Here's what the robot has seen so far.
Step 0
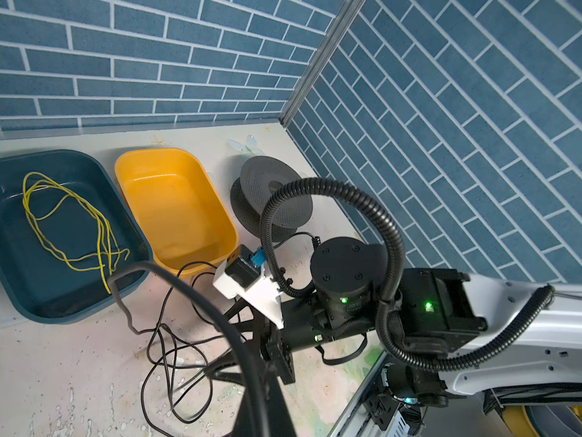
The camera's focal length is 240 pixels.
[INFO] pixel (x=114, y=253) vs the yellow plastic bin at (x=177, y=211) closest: pixel (x=114, y=253)
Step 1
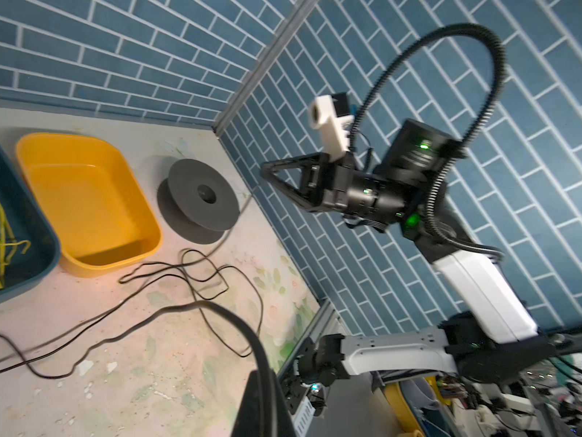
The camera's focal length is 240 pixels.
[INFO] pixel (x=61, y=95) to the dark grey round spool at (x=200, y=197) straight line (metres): 0.35
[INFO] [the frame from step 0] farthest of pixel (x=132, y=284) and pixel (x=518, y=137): pixel (x=518, y=137)
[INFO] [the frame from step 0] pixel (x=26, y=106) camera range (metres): 0.40
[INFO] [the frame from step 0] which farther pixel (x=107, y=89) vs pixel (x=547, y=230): pixel (x=547, y=230)
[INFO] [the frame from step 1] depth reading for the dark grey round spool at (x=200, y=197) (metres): 0.57
